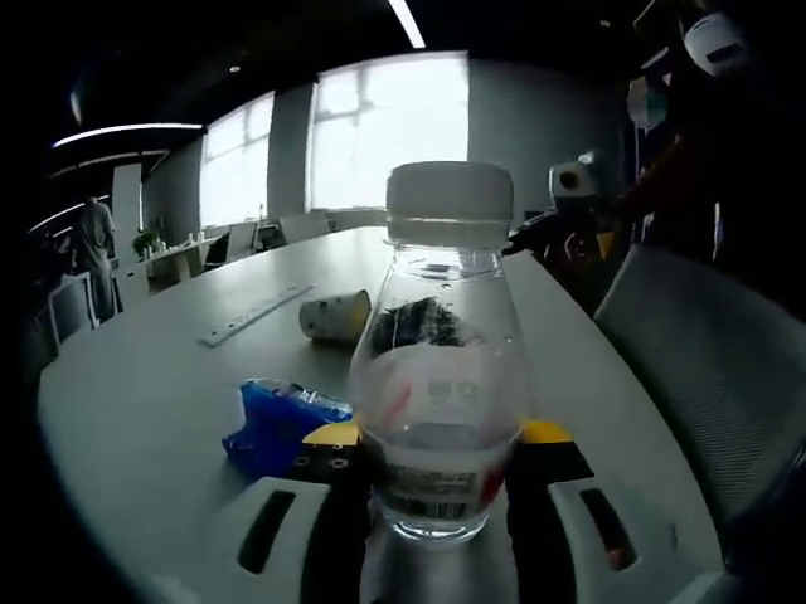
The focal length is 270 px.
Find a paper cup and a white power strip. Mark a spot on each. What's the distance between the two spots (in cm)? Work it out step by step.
Paper cup: at (334, 317), depth: about 29.7 cm
White power strip: at (239, 324), depth: about 36.0 cm
Difference in the image plane: about 20.3 cm
Depth difference = 36.0 - 29.7 = 6.3 cm
Straight-line distance = sqrt(difference in the image plane^2 + depth difference^2) = sqrt(20.3^2 + 6.3^2) = 21.3 cm
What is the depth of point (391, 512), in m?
0.090
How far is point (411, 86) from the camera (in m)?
1.971
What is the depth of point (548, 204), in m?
2.081
